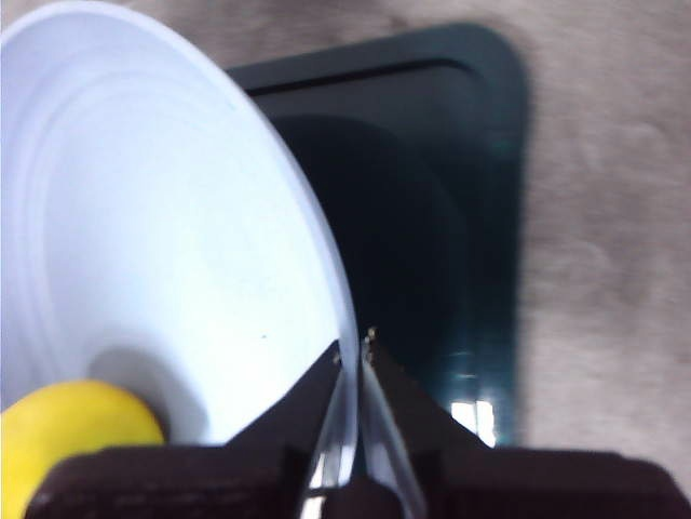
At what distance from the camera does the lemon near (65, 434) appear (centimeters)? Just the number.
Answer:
16.3
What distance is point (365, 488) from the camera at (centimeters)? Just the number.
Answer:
6.8
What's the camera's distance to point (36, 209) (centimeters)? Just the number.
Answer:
19.4
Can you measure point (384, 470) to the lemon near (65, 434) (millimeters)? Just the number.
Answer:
125
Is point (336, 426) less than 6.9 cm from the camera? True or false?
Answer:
False.
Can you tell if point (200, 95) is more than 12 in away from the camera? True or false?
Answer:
False.
